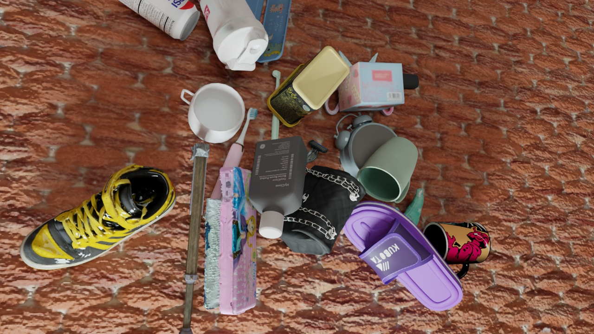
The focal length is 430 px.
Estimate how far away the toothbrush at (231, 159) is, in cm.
75.5
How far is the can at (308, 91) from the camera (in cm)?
78.4
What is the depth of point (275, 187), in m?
0.678
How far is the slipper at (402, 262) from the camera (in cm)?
76.0
